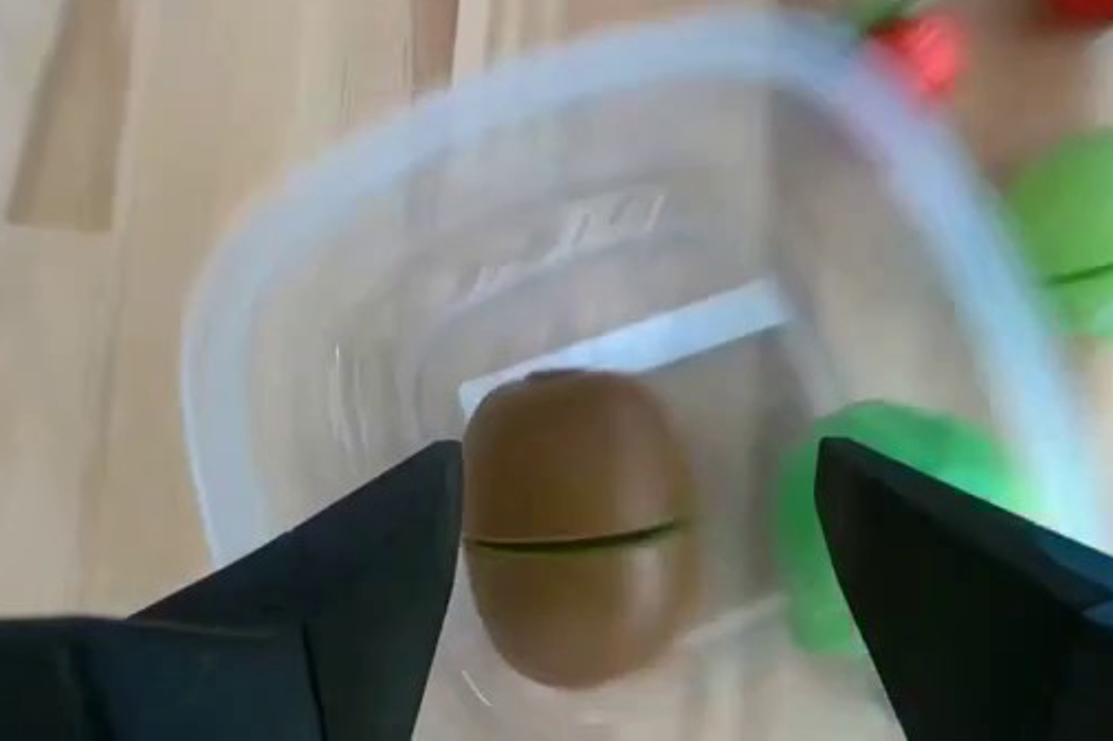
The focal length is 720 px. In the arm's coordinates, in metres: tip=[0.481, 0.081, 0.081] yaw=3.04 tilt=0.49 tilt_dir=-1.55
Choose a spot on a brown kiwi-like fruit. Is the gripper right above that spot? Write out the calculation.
Brown kiwi-like fruit: at (572, 526)
Spot straight below the gripper: (644, 463)
Gap right in the picture ≈ -0.014 m
Gap up in the picture ≈ -0.011 m
Picture right, in the arm's axes = (cos(yaw), sin(yaw)) = (cos(3.04), sin(3.04)) = (-0.995, 0.101)
Picture up, in the arm's axes = (-sin(yaw), cos(yaw)) = (-0.101, -0.995)
Move = gap right * picture right + gap up * picture up = -0.014 * (-0.995, 0.101) + (-0.011) * (-0.101, -0.995) = (0.015, 0.010) m
Goal = tip + move = (0.481, 0.081) + (0.015, 0.010) = (0.496, 0.091) m
Distance to move = sqrt(0.015^2 + 0.010^2) = 0.018 m
Lined up (within 0.02 m)? 0.018 < 0.02, so yes
